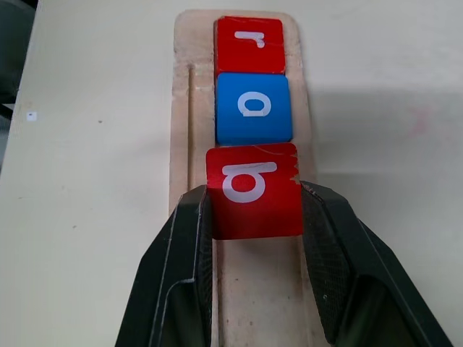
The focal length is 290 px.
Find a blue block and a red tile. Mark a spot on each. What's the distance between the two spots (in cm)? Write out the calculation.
Blue block: at (253, 103), depth ≈ 12.7 cm
Red tile: at (253, 180), depth ≈ 9.9 cm
Gap across the image ≈ 3.4 cm
Depth gap = 12.7 − 9.9 = 2.8 cm
Straight-line distance = √(gap across the image² + depth gap²) = √(3.4² + 2.8²) = 4.4 cm
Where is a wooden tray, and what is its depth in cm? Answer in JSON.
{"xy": [264, 306], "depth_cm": 11.0}
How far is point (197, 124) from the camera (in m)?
0.131
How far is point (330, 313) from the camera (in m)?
0.069
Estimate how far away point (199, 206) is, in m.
0.080
